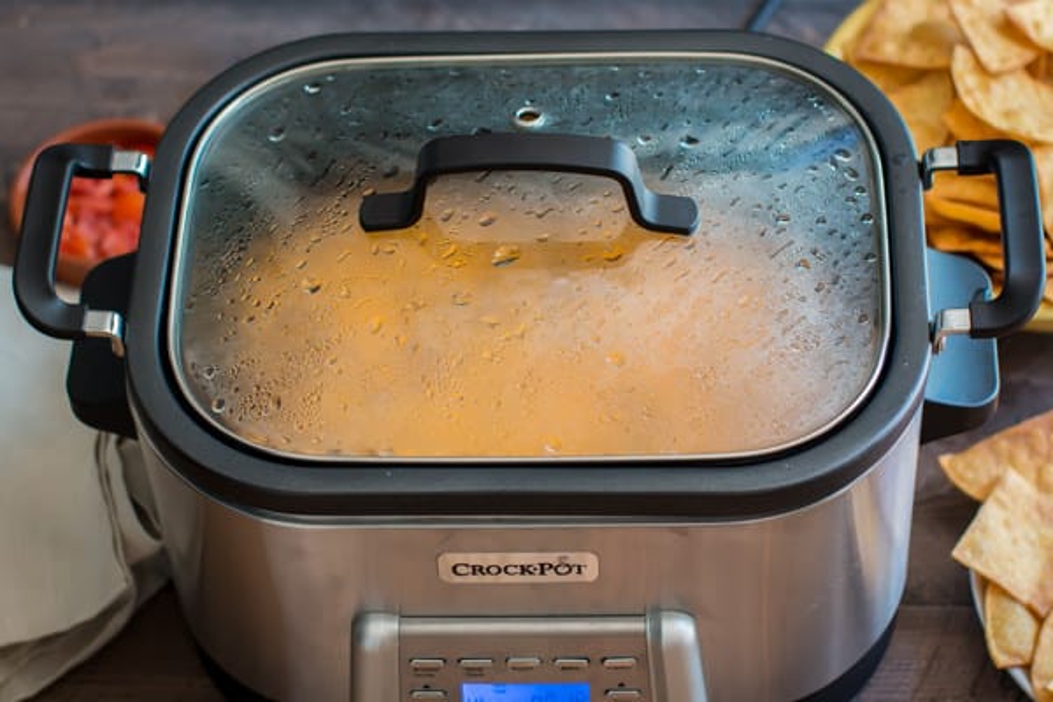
(1) ok so the black lid rim seen at (534, 481) and the bowl seen at (81, 136), which one is further away from the camera in this shot
Solution: bowl
(2) The bowl seen at (81, 136) less wide than 5 inches? Yes or no?
Solution: yes
(3) Determine the length of the glass lid seen at (532, 258). Answer in inches. Digits only.
Solution: 12.6
(4) Figure out the length of the black plastic handle seen at (530, 158). Answer in inches. Digits only.
Solution: 5.8
